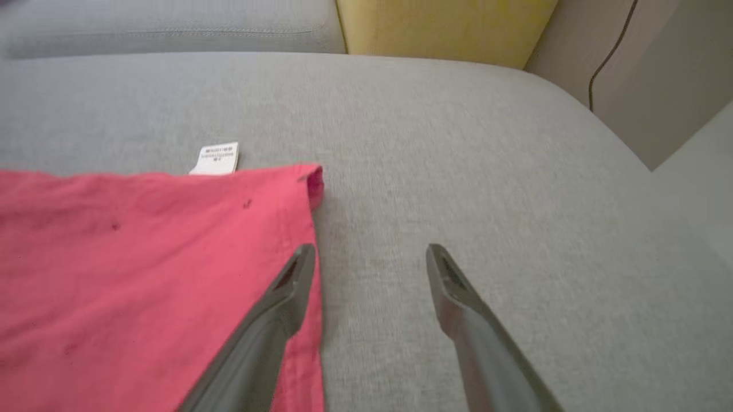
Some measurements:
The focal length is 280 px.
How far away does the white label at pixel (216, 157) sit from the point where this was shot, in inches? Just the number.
7.4
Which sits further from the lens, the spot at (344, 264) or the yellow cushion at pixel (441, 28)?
yellow cushion at pixel (441, 28)
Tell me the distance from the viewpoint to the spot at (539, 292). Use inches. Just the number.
6.5
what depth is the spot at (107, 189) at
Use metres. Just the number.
0.154
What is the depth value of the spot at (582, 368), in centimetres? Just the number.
14.6
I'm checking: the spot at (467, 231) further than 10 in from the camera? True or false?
false
